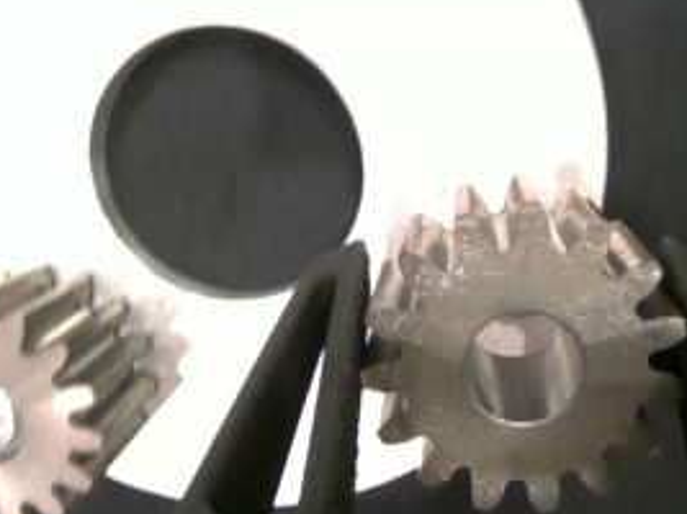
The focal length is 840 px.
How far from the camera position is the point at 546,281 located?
101 mm

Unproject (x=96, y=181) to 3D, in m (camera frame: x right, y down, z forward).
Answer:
(-0.045, -0.014, 0.162)

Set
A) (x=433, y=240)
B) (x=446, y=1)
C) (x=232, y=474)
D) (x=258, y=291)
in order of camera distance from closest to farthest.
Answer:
(x=232, y=474) → (x=433, y=240) → (x=446, y=1) → (x=258, y=291)

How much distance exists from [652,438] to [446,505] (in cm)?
7.5

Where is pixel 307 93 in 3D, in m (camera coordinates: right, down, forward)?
(-0.006, -0.030, 0.157)

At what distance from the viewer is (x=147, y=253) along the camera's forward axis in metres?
0.168

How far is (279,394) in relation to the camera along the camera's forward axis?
0.093 meters

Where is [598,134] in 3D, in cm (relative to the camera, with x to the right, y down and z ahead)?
(4.5, -2.2, 14.6)

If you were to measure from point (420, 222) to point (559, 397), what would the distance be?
0.100 ft

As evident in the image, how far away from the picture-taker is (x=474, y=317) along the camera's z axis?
0.343 feet

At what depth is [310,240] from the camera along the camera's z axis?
16.3 cm

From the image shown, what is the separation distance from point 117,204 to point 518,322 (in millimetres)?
86

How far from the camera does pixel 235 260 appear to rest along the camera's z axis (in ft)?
0.545

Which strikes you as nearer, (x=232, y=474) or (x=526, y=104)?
(x=232, y=474)

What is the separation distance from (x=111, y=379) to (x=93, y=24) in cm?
6.2

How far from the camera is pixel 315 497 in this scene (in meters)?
0.077

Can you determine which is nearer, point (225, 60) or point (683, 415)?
point (683, 415)

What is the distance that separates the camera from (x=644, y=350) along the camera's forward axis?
0.333 ft

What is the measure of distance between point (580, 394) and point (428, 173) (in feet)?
0.194

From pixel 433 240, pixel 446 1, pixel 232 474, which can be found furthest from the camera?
pixel 446 1

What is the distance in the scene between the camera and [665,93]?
148 millimetres

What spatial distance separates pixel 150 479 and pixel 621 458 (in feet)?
0.317
